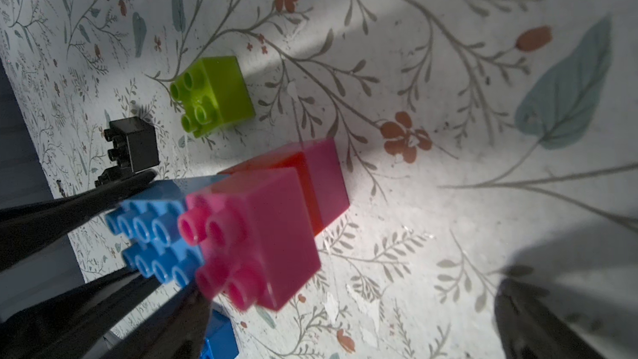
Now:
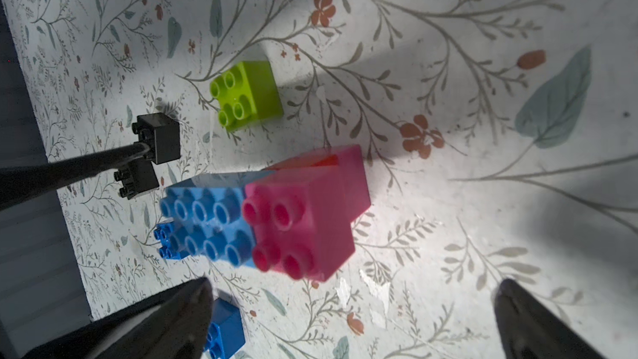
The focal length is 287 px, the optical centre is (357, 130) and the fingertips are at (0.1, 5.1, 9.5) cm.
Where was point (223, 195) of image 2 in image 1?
[166, 208]
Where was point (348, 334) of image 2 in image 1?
[339, 351]
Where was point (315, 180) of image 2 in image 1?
[262, 189]
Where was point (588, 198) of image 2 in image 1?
[609, 210]
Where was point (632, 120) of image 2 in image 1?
out of view
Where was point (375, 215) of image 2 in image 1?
[359, 226]
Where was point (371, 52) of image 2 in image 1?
[343, 40]
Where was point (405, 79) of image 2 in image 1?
[383, 69]
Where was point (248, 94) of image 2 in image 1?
[211, 95]
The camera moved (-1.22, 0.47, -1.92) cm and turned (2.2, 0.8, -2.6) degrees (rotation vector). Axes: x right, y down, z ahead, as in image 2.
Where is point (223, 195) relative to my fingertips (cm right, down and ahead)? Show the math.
In image 1: (166, 208)
Lens distortion: small
Corrected for the turn = (166, 208) rotated by (-2.2, -0.8, 2.6) degrees = (154, 212)
Parallax in x = 154 - 223 = -69 px
Pixels from centre = 154 - 357 = -203 px
Depth = (focal length · move right - pixels from centre · move ahead) / parallax = (287 · (-1.22) - (-203) · (-1.92)) / (-69) = (-350.14 - 389.76) / (-69) = -739.9 / (-69) = 10.7 cm
Right of the camera = (x - centre x) · depth / focal length = (223 - 357) · 10.7 / 287 = -5.0 cm
Down from the camera = (y - centre y) · depth / focal length = (195 - 130) · 10.7 / 287 = 2.4 cm
Offset = (right, down, depth) - fingertips = (-5.0, 2.4, 10.7) - (0.1, 5.1, 9.5) = (-5.1, -2.7, 1.2) cm
Between the fingers? no
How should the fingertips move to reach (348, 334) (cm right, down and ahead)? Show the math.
In image 1: (339, 351)
Lens distortion: small
Corrected for the turn = (339, 351) rotated by (-2.2, -0.8, 2.6) degrees = (324, 368)
Parallax in y = 368 - 334 = 34 px
Pixels from centre = 368 - 130 = 238 px
Depth = (focal length · move down - pixels from centre · move ahead) / parallax = (287 · 0.47 - 238 · (-1.92)) / 34 = (134.89 - (-456.96)) / 34 = 591.85 / 34 = 17.4 cm
Right of the camera ≈ -0.5 cm
Down from the camera ≈ 11.6 cm
Offset = (right, down, depth) - fingertips = (-0.5, 11.6, 17.4) - (0.1, 5.1, 9.5) = (-0.6, 6.5, 7.9) cm
Between the fingers? no
